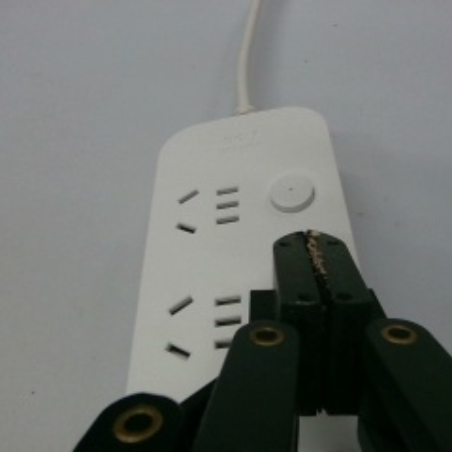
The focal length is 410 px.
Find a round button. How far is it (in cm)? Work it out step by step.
Pixel: (294, 194)
Opposite edges: (270, 193), (313, 193)
Size in the image = 313 − 270 = 43 px
Actual size ≈ 1.4 cm
Distance from the camera = focal length × actual size ÷ size in the image = 410 × 1.4 ÷ 43 = 13.3 cm
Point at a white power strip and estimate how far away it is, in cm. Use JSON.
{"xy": [242, 255], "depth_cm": 12.8}
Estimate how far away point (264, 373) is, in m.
0.061
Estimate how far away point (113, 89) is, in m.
0.250
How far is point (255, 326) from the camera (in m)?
0.072
